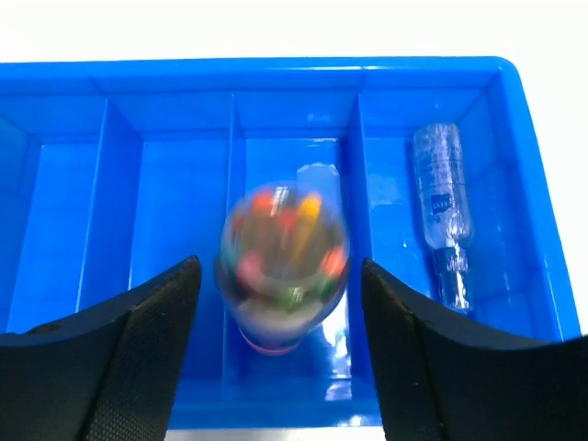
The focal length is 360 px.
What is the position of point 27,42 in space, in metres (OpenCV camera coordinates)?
(-0.238, -0.163, 0.317)

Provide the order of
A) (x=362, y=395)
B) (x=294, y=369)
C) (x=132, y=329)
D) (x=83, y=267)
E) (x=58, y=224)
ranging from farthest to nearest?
(x=58, y=224)
(x=294, y=369)
(x=83, y=267)
(x=362, y=395)
(x=132, y=329)

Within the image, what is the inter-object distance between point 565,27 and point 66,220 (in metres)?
0.457

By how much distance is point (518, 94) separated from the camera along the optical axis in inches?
8.22

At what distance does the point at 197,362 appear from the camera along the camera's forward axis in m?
0.241

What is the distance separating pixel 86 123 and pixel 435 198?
0.836ft

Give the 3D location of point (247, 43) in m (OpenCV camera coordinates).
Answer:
(-0.042, -0.162, 0.318)

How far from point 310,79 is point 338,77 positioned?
0.017m

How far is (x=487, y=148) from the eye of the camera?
8.98 inches

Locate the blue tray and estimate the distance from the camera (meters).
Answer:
(138, 100), 0.234 meters

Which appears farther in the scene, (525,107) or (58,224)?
(58,224)

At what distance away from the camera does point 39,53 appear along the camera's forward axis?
31.4 cm

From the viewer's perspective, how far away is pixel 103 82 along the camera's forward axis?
8.49 inches

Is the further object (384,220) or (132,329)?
(384,220)

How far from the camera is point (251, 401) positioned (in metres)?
0.164

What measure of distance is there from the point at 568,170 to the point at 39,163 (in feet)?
1.379

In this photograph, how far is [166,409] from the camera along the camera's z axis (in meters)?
0.113

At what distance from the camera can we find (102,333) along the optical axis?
7.5cm

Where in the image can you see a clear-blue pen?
(441, 207)
